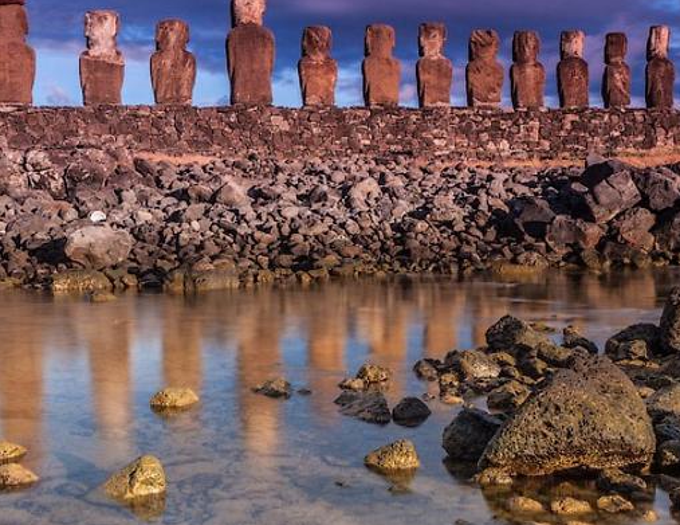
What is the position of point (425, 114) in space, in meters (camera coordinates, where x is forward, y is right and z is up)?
(21.08, 1.79, 3.10)

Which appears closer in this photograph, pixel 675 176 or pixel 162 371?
pixel 162 371

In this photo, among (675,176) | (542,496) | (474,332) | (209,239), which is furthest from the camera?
(675,176)

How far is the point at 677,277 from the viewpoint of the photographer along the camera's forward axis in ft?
44.6

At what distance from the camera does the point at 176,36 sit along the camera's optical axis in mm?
19972

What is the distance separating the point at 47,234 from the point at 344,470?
10265 mm

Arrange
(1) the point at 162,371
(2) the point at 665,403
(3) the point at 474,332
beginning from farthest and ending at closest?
(3) the point at 474,332
(1) the point at 162,371
(2) the point at 665,403

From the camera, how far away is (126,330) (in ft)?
30.3

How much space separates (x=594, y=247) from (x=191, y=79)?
909cm

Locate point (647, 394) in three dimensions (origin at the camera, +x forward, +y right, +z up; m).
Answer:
(5.75, 1.73, -0.74)

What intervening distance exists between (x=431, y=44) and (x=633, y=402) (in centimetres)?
1763

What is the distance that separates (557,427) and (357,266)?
30.8ft

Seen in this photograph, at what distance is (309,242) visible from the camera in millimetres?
14459

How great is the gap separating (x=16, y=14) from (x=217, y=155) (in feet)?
15.9

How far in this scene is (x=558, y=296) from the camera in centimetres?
1181

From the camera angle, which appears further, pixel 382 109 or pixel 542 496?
pixel 382 109

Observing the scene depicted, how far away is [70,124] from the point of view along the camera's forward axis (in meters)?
19.1

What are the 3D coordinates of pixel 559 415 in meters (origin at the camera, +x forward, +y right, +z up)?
(4.60, 0.99, -0.69)

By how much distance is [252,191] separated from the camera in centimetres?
1641

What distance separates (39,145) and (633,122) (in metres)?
12.8

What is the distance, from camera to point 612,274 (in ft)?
45.9

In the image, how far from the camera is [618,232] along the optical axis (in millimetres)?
15402

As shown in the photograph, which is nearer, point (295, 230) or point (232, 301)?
point (232, 301)
